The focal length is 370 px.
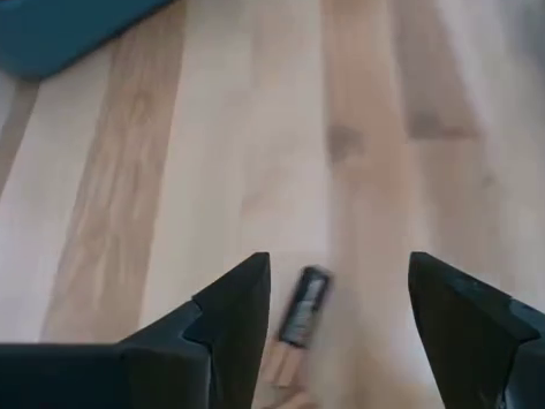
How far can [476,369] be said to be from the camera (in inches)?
2.69

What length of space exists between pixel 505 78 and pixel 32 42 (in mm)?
260

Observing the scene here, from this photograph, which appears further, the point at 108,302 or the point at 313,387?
the point at 108,302

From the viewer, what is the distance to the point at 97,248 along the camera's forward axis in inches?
7.42

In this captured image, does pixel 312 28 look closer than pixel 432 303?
No

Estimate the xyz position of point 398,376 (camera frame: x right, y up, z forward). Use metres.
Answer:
(0.050, -0.068, 0.143)

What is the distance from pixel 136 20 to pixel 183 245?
16.6 cm

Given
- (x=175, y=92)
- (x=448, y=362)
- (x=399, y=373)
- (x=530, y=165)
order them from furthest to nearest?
(x=175, y=92)
(x=530, y=165)
(x=399, y=373)
(x=448, y=362)

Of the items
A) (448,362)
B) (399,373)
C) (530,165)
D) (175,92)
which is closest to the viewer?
(448,362)

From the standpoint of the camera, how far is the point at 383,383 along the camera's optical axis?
0.143 metres

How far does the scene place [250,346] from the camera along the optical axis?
8.6 centimetres

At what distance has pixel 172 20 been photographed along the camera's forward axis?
250 millimetres

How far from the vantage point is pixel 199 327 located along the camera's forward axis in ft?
0.215

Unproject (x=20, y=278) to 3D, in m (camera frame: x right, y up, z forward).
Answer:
(-0.121, -0.036, 0.189)

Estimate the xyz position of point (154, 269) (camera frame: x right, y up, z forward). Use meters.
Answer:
(-0.054, -0.030, 0.179)

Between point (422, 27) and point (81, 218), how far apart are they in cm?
21.8

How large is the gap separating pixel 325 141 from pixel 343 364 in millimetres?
107

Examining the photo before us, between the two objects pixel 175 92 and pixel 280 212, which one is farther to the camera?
pixel 175 92

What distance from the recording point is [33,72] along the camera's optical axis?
0.767ft

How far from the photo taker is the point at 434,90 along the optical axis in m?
0.195

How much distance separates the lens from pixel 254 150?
7.77 inches

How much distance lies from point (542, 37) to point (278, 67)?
0.150 m
